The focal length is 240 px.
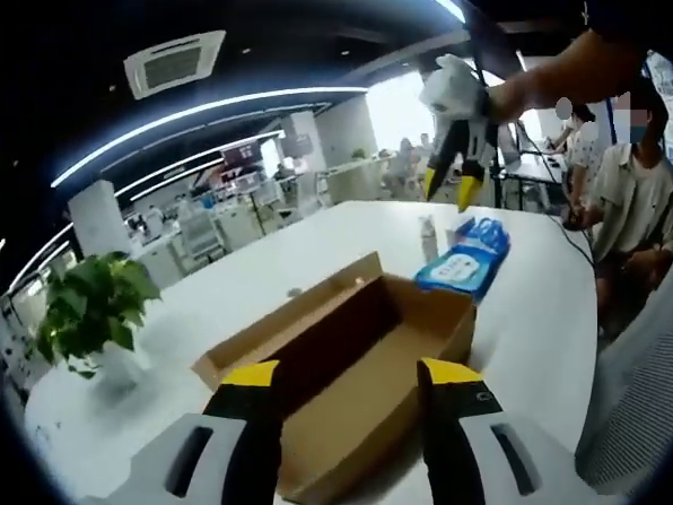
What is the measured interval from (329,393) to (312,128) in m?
7.05

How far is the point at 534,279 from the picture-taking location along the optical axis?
348mm

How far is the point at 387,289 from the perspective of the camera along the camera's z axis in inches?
14.45

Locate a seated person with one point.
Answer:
[638,203]

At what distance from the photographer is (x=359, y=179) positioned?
14.169ft

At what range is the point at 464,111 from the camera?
22.7cm

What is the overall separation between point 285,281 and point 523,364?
1.845 feet

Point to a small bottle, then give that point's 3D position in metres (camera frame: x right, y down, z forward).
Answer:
[427, 228], at (0.185, -0.049, 0.461)

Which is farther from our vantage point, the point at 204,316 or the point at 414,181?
the point at 414,181

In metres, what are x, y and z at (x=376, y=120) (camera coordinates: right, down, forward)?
(0.919, -3.204, 5.088)

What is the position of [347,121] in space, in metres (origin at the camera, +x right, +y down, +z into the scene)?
(0.235, -3.481, 5.665)

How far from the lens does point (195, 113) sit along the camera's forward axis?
11.101ft

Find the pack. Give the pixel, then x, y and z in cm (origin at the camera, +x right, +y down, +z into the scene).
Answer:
[463,260], at (25.4, 1.5, 43.1)

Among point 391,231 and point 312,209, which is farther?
point 312,209

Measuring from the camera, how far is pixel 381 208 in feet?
3.44

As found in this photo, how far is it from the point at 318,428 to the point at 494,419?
0.822 feet

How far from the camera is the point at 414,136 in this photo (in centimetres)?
458.7

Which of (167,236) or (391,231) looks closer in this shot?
(391,231)

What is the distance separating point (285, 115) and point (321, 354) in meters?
7.03

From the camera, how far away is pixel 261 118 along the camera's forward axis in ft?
17.30
